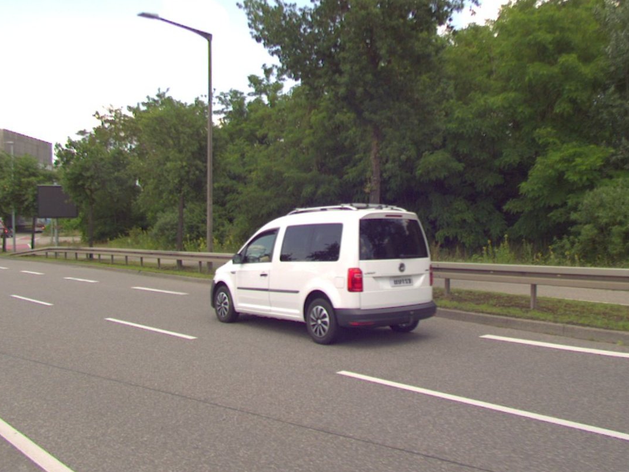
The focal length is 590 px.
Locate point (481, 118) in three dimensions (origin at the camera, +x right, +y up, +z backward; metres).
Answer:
(5.98, 4.07, -20.80)

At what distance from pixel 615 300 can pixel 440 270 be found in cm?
628

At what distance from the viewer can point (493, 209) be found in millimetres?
21907

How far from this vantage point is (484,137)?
20.7m

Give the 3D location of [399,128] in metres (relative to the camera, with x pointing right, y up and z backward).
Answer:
(1.92, 2.36, -13.17)

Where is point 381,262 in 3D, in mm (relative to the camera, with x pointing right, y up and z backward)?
(815, -311, -7074)

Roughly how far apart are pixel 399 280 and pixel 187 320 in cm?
532

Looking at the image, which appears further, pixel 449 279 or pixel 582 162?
pixel 582 162

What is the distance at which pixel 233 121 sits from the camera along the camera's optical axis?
39.2 m

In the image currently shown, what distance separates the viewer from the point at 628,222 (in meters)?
15.3

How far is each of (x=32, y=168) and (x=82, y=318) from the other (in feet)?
114

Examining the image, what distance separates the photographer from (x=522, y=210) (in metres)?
19.7

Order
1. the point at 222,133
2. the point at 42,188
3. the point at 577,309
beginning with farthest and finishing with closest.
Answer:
the point at 42,188, the point at 222,133, the point at 577,309

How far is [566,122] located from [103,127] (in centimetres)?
4909

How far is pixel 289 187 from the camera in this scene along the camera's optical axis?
81.3ft

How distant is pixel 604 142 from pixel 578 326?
13.1 metres

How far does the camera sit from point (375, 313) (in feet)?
23.3

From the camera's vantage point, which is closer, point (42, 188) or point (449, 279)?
point (449, 279)

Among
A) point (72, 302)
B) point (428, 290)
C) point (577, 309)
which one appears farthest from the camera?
point (72, 302)

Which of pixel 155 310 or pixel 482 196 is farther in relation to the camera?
pixel 482 196

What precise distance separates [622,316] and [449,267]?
4139 millimetres

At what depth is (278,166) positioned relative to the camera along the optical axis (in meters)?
24.7

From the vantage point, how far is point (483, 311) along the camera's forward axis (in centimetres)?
712
